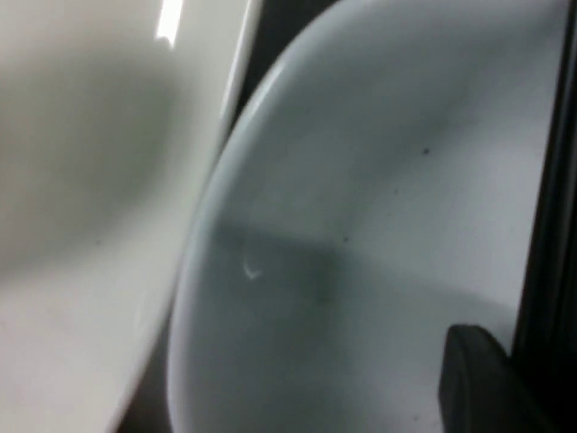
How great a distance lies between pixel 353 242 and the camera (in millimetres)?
123

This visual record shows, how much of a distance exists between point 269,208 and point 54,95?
0.05 meters

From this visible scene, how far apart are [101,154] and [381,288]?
0.233 ft

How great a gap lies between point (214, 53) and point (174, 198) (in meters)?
0.03

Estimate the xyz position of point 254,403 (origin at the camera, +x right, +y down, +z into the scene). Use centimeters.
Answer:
(-0.8, 4.2, 12.1)

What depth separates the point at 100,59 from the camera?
0.12 m

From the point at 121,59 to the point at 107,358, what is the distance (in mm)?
70

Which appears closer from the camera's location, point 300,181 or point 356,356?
point 300,181

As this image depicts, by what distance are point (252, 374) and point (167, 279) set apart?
0.03 metres

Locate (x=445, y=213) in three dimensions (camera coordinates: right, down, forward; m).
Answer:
(0.035, -0.001, 0.120)

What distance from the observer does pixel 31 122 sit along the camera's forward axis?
122mm

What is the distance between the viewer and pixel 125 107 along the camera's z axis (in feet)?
0.40

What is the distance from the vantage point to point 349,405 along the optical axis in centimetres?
13.2

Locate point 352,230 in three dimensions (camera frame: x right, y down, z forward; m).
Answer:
(0.014, 0.003, 0.121)

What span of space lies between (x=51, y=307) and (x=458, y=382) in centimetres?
9.5

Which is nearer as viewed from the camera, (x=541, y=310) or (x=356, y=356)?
(x=541, y=310)

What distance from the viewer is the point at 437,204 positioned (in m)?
0.12

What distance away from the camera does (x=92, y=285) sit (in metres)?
0.13

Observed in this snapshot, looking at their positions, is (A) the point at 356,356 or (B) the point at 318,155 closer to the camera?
(B) the point at 318,155

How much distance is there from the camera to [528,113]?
0.11 metres

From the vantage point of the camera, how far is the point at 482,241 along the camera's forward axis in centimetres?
12.2
